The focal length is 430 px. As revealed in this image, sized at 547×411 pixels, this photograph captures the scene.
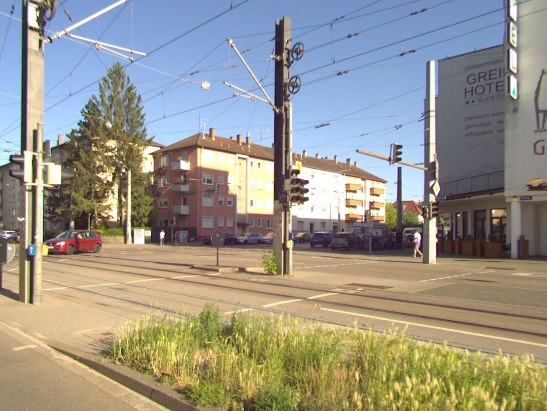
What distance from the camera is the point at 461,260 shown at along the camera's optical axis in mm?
24629

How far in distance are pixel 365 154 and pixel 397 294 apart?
9.11 meters

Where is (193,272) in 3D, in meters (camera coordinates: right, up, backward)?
(-2.94, -2.34, -15.34)

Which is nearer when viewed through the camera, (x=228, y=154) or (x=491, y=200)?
(x=491, y=200)

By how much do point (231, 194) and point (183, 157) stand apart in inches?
319

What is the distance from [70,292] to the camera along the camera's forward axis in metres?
9.79

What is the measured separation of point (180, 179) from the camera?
55678 millimetres

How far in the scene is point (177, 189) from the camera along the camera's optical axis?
53.7 metres

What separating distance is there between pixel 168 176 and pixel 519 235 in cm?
4319

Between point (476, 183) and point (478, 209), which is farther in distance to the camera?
point (476, 183)

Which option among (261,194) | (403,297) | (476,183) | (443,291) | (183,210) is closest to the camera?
(403,297)

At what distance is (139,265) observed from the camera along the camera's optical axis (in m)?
18.4

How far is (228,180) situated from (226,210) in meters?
3.94

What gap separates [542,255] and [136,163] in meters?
37.7

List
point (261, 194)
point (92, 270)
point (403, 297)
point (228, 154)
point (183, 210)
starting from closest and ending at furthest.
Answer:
point (403, 297), point (92, 270), point (183, 210), point (228, 154), point (261, 194)

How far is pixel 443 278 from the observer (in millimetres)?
15612

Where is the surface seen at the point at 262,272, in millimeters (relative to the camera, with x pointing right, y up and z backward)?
(-447, -2372, -15565)

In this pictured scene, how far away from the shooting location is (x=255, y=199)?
62.4 metres

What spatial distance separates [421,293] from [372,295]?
1190 millimetres

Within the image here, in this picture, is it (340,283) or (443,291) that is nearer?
(443,291)

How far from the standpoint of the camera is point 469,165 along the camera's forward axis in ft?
121

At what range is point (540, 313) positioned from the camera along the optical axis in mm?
8314

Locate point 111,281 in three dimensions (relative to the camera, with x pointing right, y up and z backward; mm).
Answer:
(-4815, -2177, -12346)
